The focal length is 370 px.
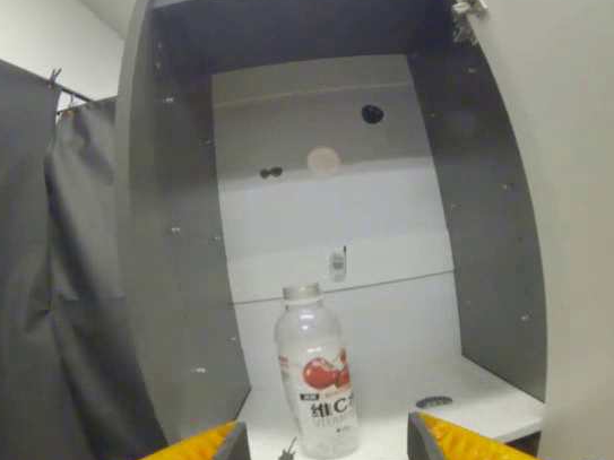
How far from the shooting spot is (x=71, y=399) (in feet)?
2.679

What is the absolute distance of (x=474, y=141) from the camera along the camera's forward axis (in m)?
0.420

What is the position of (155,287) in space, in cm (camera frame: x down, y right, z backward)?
(5.8, -13.5, -29.8)

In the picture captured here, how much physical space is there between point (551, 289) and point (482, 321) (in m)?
0.209

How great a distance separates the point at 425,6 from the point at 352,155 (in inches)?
12.05

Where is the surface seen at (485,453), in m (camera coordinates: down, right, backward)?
(0.085, 0.059, -0.088)

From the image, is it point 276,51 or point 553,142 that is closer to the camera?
point 553,142

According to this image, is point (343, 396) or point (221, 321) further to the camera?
point (221, 321)

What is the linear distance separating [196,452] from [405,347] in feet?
1.746

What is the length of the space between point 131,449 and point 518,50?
1350mm

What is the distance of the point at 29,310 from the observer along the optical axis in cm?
79.7

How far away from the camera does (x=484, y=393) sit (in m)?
0.391

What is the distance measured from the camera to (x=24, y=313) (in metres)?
0.773

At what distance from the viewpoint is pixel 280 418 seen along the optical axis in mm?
428

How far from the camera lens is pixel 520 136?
29.6 cm

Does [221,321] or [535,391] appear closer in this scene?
[535,391]

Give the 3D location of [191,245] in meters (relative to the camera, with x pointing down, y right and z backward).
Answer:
(0.021, -0.138, -0.417)

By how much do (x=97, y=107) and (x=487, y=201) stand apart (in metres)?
1.393

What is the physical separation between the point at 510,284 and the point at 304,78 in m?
0.513

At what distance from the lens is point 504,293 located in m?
0.399

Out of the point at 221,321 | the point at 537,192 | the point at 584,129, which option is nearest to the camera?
the point at 584,129

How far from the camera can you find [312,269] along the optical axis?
1.917 feet

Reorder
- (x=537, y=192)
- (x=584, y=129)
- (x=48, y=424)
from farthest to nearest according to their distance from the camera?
(x=48, y=424) > (x=537, y=192) > (x=584, y=129)
